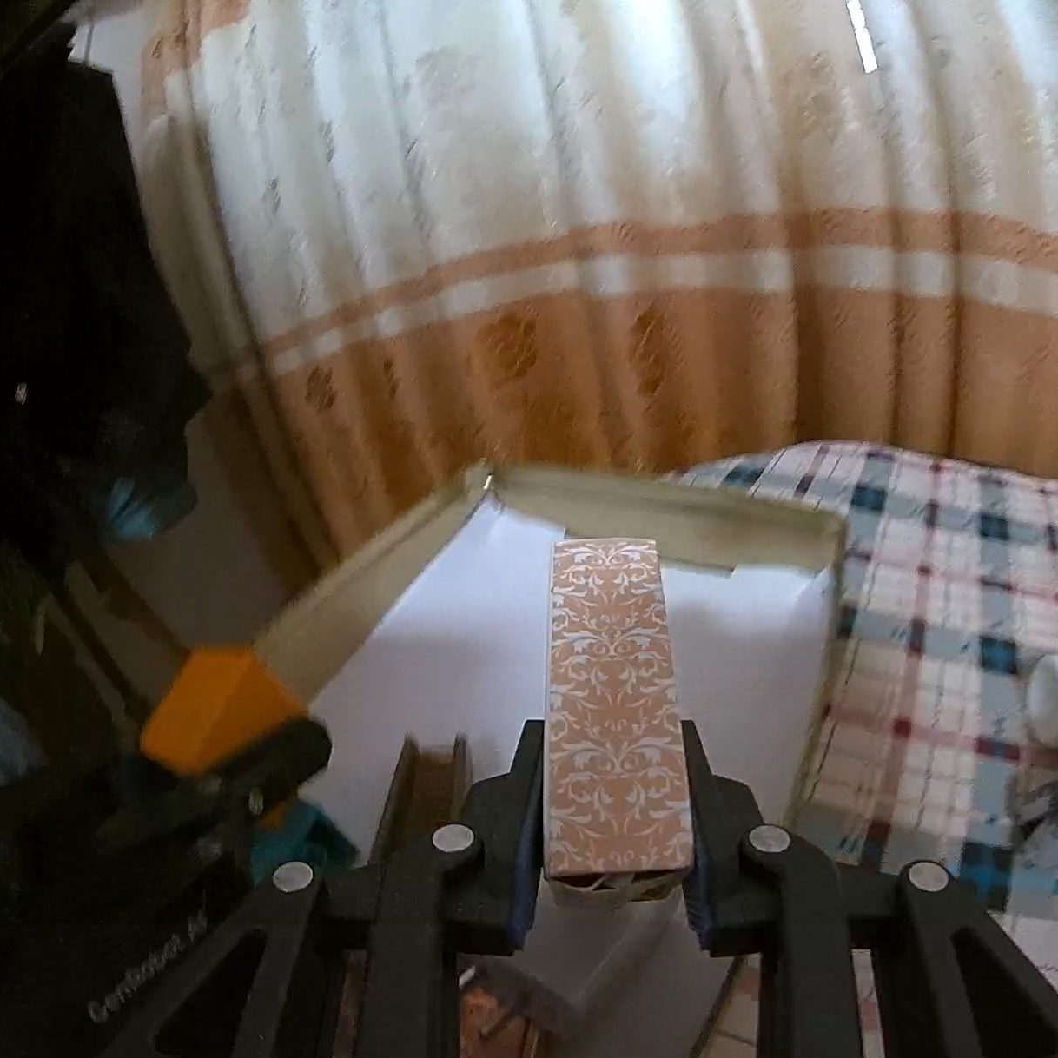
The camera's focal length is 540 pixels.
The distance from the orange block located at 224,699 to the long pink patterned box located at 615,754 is 10 cm.
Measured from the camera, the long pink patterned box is 9 cm away.
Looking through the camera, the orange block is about 11 cm away.
